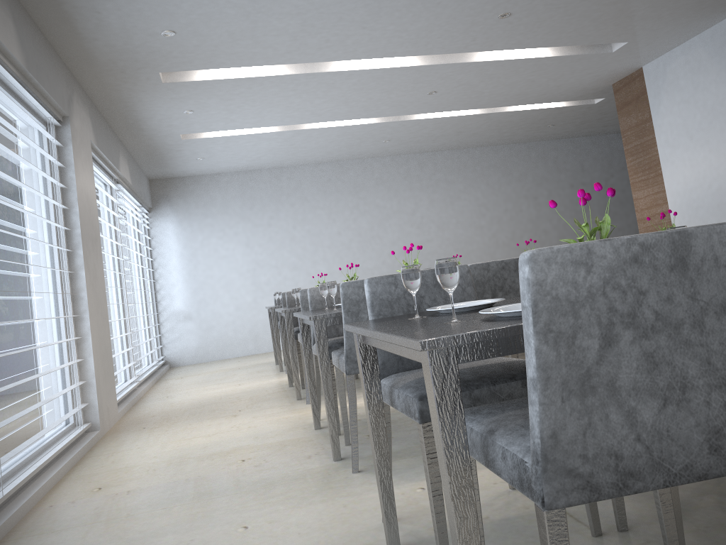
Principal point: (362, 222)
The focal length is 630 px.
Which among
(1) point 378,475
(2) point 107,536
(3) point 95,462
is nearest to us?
(1) point 378,475

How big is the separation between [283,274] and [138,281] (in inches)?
76.8

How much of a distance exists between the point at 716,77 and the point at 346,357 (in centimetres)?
461

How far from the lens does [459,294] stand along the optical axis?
2.08m

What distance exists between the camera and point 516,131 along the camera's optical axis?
8.65 m

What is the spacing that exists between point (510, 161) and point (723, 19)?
4.36m

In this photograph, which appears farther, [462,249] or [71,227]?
[462,249]

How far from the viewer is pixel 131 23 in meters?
3.82

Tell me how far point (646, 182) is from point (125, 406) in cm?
539

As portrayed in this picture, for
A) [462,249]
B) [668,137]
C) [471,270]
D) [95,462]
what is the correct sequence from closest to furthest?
[471,270], [95,462], [668,137], [462,249]

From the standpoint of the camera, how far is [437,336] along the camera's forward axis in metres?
1.11

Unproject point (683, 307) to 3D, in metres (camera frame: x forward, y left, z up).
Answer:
(0.95, -0.49, -0.13)

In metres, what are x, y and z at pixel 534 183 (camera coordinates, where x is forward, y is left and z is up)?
(9.52, -2.61, 0.60)

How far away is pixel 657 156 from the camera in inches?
248

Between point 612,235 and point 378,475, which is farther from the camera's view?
point 612,235

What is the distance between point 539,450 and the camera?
922 mm

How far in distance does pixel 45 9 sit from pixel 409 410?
316cm

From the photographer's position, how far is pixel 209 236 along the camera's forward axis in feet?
27.8

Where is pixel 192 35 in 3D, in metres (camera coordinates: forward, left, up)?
(4.12, 1.12, 1.23)

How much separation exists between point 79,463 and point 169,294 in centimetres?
503

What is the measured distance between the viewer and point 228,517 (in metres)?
2.20

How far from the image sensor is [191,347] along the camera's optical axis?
27.1ft

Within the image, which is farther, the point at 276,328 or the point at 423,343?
the point at 276,328
